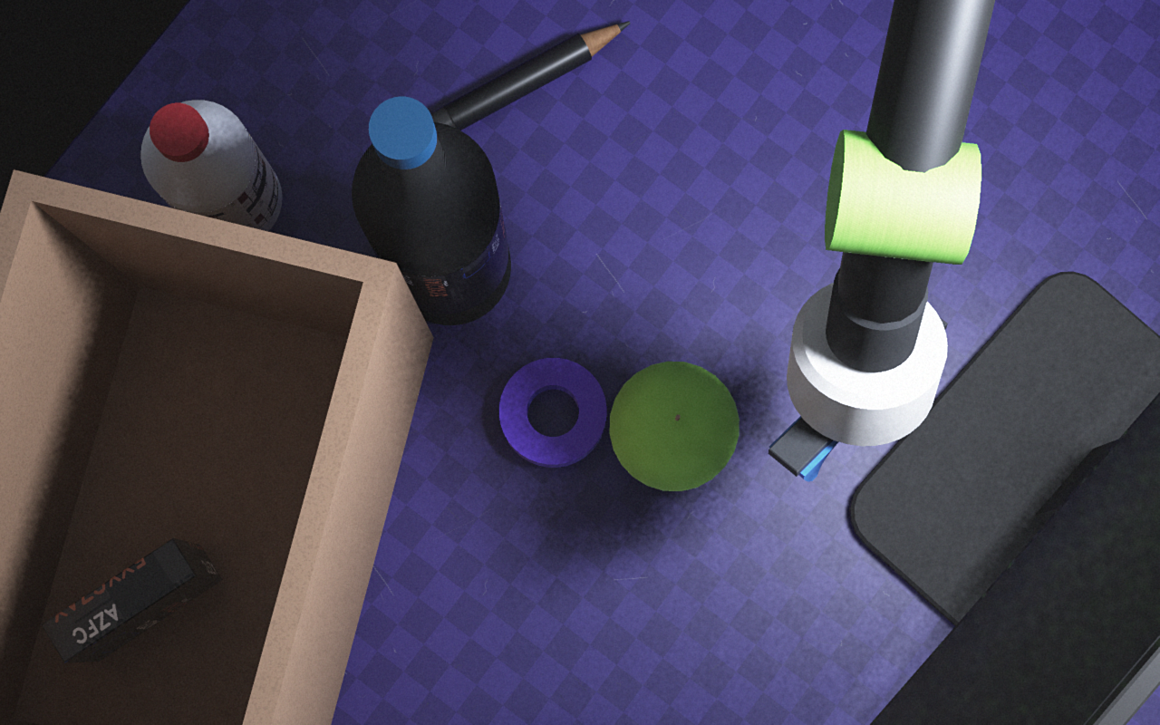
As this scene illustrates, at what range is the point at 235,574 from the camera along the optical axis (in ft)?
3.495

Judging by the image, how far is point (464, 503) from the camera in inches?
42.31

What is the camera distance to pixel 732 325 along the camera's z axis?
1.092m

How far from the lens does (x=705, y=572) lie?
106.8cm

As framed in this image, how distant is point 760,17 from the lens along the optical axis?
1123mm

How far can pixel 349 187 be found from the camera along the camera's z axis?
110.6 cm

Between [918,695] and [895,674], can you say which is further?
[895,674]

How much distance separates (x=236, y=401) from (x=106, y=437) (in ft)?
0.271

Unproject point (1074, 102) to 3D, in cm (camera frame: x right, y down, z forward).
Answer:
(31.6, -16.6, 111.4)

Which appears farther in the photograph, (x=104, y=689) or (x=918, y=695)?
(x=104, y=689)

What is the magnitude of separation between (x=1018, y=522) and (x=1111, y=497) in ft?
0.729

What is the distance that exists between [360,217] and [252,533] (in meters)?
0.257

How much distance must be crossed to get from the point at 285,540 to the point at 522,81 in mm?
322

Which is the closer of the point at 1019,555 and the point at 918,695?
the point at 918,695

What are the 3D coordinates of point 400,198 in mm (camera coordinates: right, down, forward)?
(-89, -81, 865)

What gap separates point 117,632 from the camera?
1000mm

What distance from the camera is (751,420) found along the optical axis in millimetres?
1082
